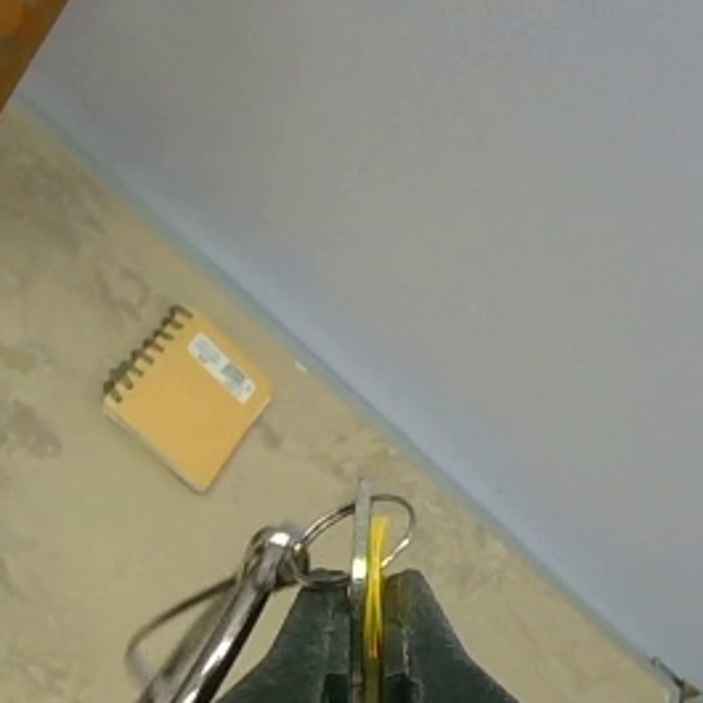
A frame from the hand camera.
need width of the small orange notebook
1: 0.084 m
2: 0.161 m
1
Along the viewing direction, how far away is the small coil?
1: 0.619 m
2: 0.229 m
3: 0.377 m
1
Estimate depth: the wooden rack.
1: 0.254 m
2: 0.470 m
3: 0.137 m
2
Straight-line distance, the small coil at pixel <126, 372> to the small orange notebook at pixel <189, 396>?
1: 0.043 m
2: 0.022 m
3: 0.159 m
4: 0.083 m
1
